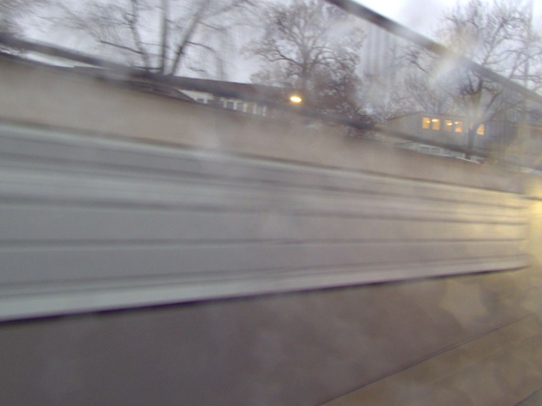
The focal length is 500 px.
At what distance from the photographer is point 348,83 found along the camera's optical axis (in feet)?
170

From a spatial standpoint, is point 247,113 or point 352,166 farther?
point 352,166

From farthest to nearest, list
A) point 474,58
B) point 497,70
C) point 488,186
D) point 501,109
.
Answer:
1. point 501,109
2. point 474,58
3. point 497,70
4. point 488,186

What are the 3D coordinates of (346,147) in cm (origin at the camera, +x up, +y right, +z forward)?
(192, 265, 1820)

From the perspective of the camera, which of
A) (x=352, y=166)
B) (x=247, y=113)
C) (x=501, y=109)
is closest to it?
(x=247, y=113)

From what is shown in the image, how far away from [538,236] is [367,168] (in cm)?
1627

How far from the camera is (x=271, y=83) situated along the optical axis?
5199 cm

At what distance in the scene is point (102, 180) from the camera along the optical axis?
2.26m

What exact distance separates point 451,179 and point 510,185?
29.2ft

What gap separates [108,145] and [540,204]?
5357 millimetres

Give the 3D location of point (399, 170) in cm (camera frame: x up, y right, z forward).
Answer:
(140, 557, 2261)

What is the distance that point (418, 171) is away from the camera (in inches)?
900

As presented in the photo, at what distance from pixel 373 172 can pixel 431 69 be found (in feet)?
70.7

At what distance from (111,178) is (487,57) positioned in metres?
39.8

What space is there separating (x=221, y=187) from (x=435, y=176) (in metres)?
21.8

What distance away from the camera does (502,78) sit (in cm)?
3787

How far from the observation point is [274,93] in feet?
162

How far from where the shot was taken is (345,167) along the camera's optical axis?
1839 cm

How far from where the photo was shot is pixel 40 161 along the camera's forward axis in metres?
2.04

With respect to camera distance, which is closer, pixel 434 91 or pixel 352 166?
pixel 352 166

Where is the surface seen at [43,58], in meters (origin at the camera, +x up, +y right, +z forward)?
(2.98, -4.85, 10.23)

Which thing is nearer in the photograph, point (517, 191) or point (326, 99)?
point (517, 191)

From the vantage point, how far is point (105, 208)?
227 centimetres
